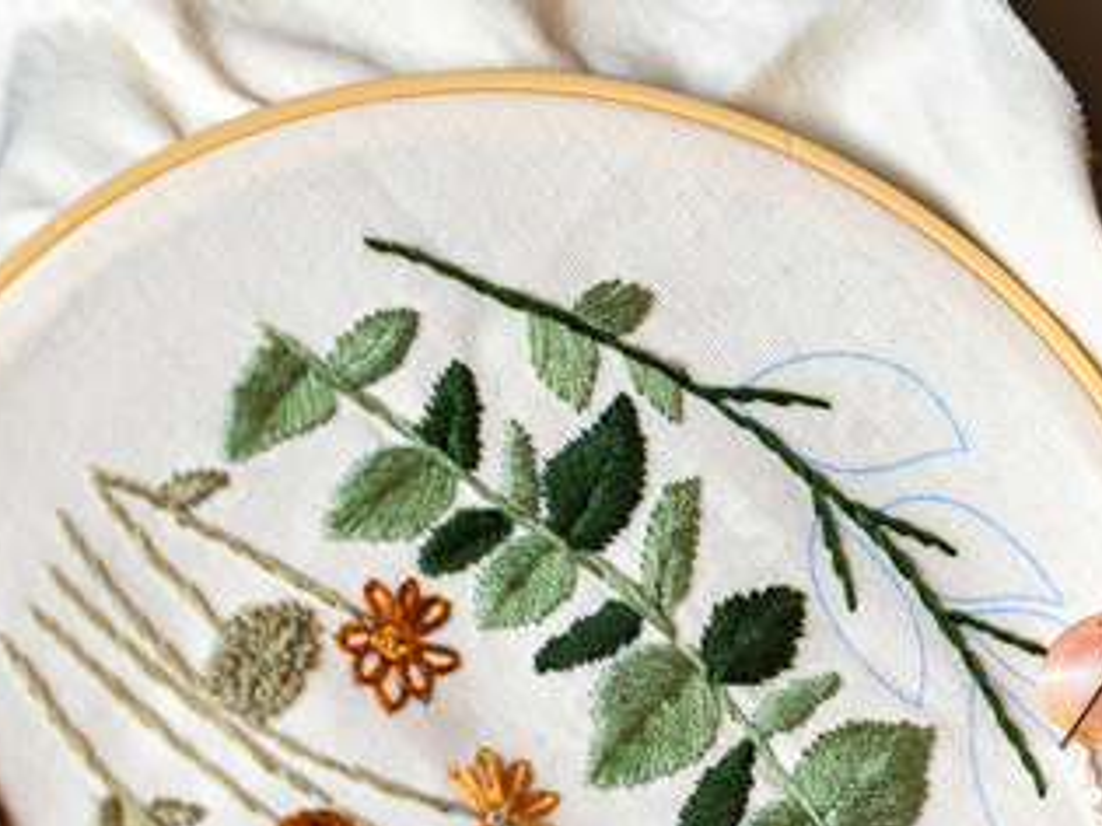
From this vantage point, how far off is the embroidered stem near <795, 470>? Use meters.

0.342

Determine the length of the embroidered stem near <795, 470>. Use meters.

0.124

